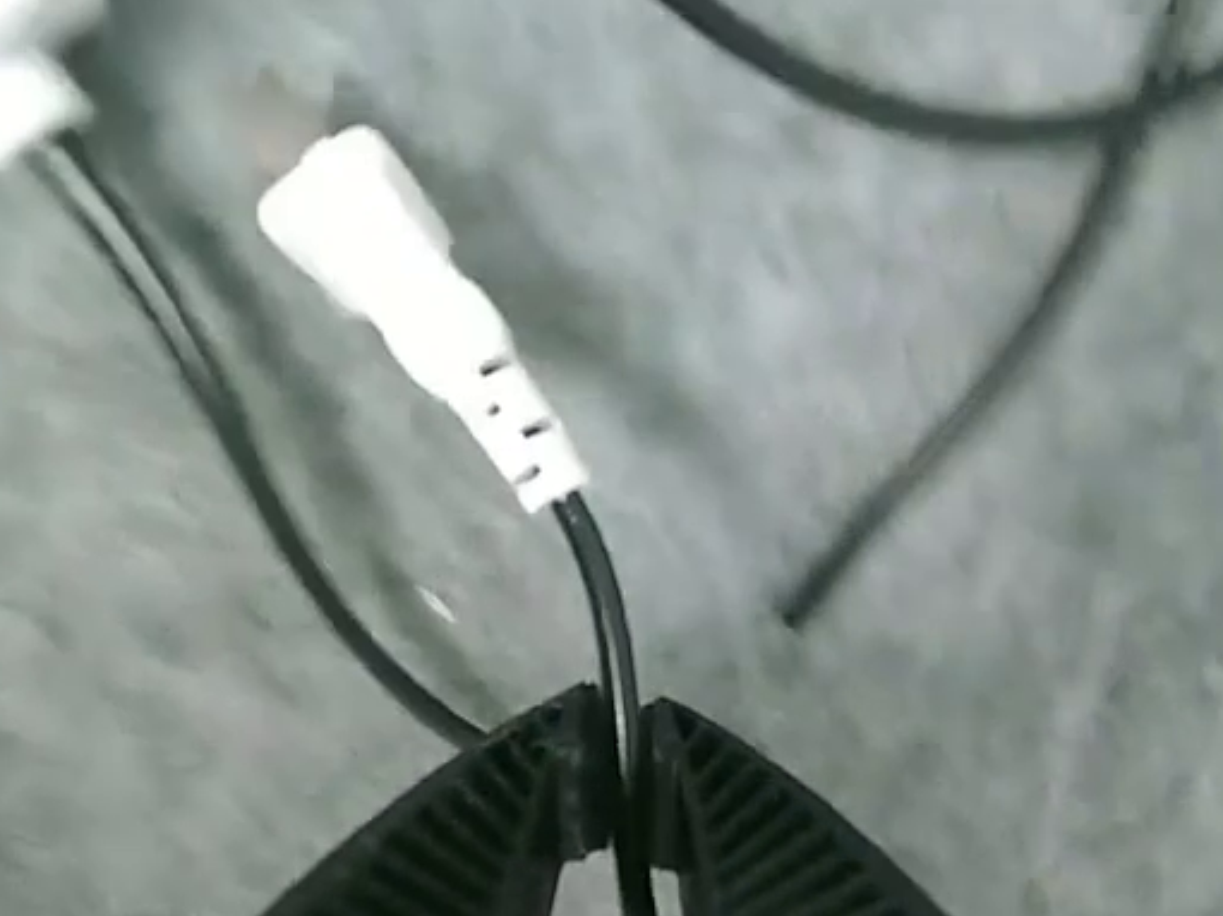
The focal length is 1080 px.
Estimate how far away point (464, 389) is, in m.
0.102
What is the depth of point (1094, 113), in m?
0.130
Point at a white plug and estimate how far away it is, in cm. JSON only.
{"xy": [413, 300], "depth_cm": 10.1}
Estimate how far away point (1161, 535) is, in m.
0.154
